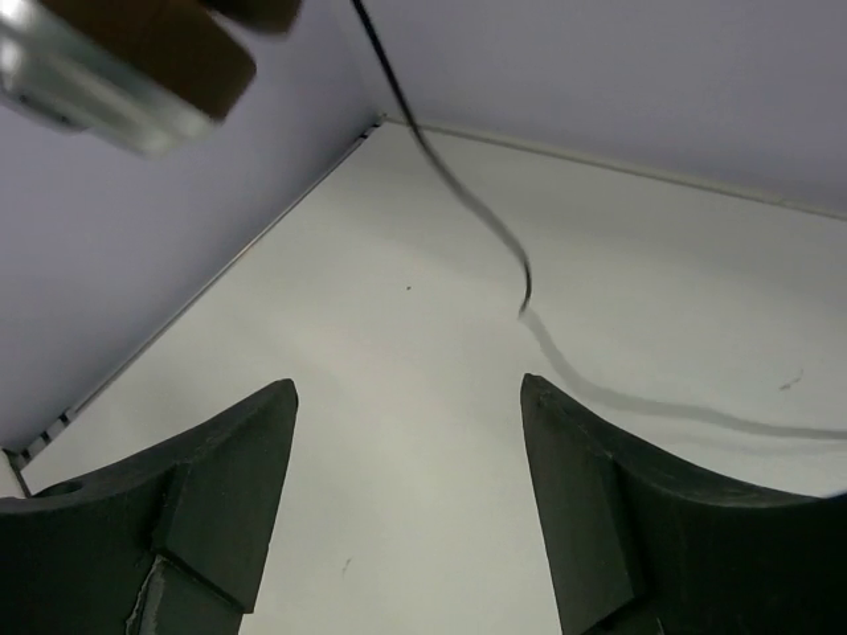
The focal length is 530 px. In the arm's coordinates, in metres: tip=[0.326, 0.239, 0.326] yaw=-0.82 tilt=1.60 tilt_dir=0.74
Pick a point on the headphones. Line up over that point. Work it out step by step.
Headphones: at (148, 73)
Going straight down, the gripper lands at: (548, 621)
Gap right in the image ≈ -0.050 m
Gap up in the image ≈ 0.065 m
Image right, in the arm's axes = (cos(yaw), sin(yaw)) = (cos(-0.82), sin(-0.82)) = (0.682, -0.731)
Image up, in the arm's axes = (-sin(yaw), cos(yaw)) = (0.731, 0.682)
Move = gap right * image right + gap up * image up = -0.050 * (0.682, -0.731) + 0.065 * (0.731, 0.682) = (0.013, 0.081) m
Goal = tip + move = (0.326, 0.239) + (0.013, 0.081) = (0.339, 0.320) m
Length of the move = sqrt(0.013^2 + 0.081^2) = 0.082 m
Lined up before the move (within 0.02 m)? 0.082 >= 0.02, so no
